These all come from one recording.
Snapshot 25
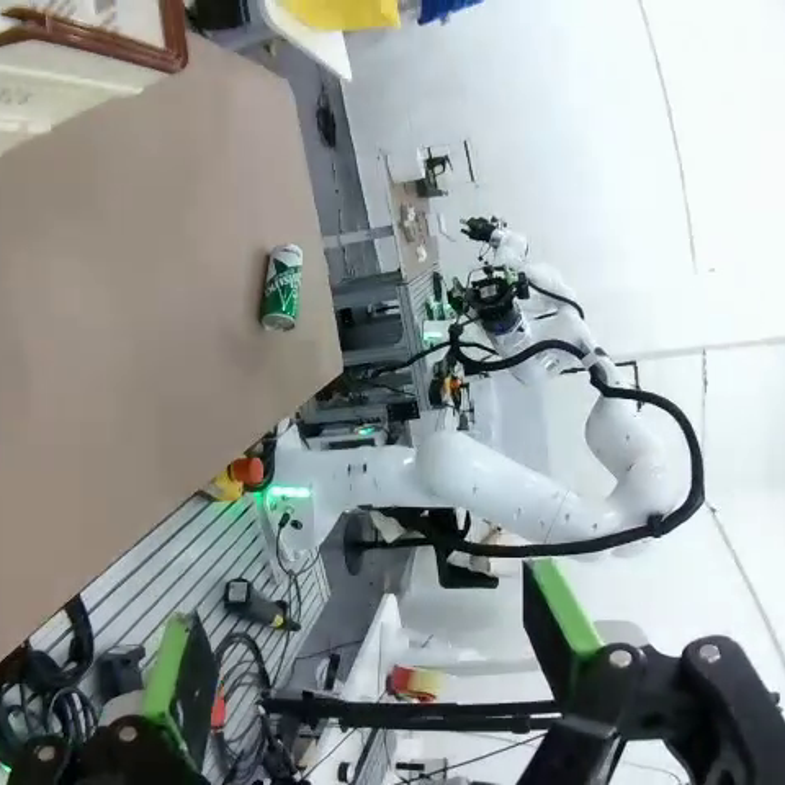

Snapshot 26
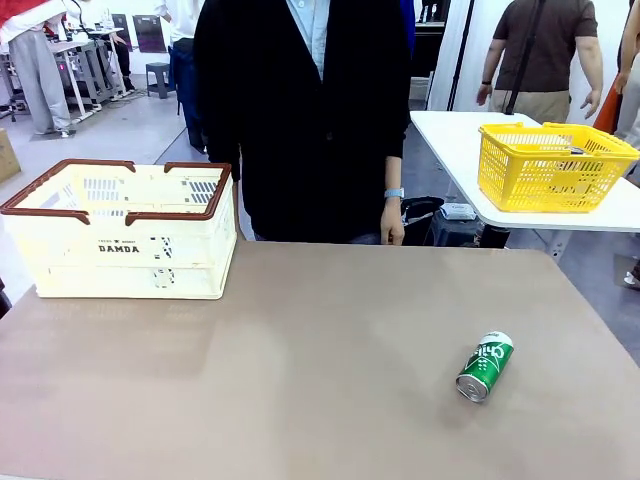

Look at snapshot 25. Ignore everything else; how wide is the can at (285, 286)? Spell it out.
six centimetres
